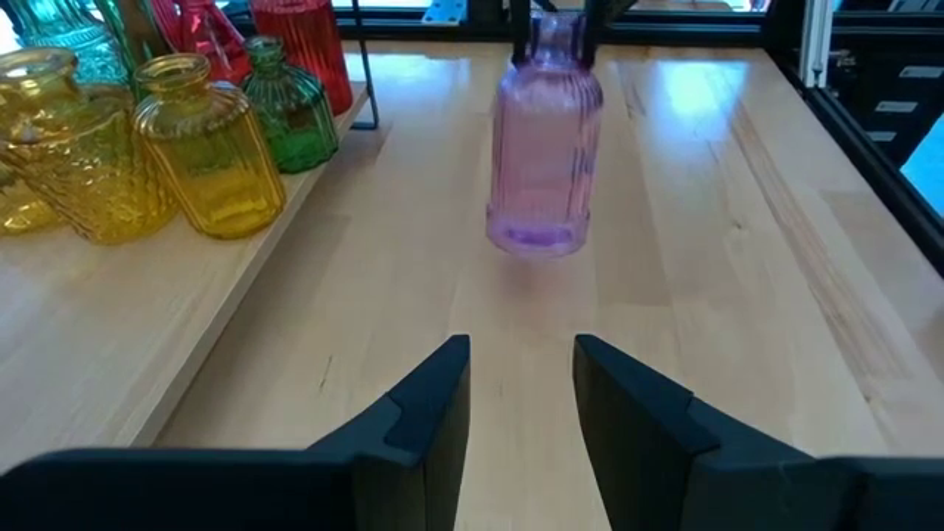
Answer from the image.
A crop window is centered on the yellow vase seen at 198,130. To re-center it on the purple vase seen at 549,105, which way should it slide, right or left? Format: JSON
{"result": "right"}
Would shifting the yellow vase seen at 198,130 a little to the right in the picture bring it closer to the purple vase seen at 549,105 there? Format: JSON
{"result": "yes"}
